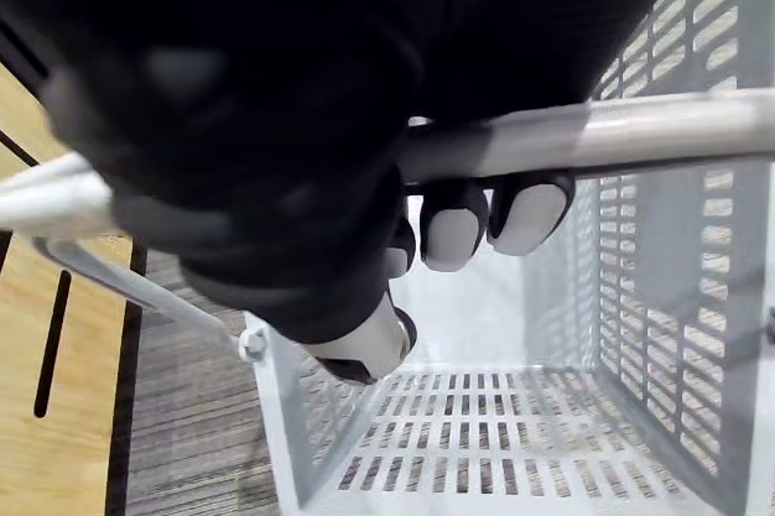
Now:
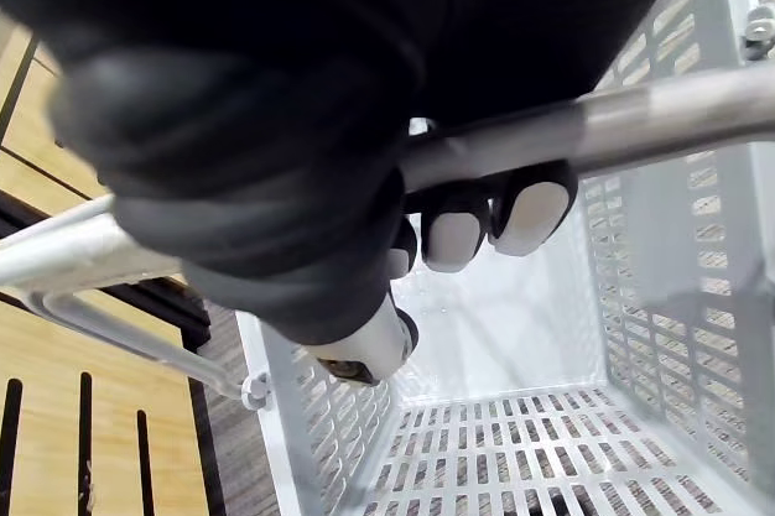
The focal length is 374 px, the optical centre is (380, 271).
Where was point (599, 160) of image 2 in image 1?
on the gripper
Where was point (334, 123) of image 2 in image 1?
on the gripper
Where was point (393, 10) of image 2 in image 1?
on the gripper
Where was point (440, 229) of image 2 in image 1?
on the gripper
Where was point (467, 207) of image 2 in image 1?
on the gripper
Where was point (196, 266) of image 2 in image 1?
on the gripper
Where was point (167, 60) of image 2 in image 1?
on the gripper
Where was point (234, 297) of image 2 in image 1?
on the gripper
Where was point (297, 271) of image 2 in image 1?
on the gripper
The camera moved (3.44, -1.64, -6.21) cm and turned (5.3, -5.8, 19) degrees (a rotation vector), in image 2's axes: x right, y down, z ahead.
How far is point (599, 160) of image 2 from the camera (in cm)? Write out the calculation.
Same point in image 1: it moves with the camera, so can't triangulate
Depth by eye: about 8.3 cm
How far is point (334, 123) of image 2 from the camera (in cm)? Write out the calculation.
Same point in image 1: it moves with the camera, so can't triangulate
Depth by eye: about 4.7 cm
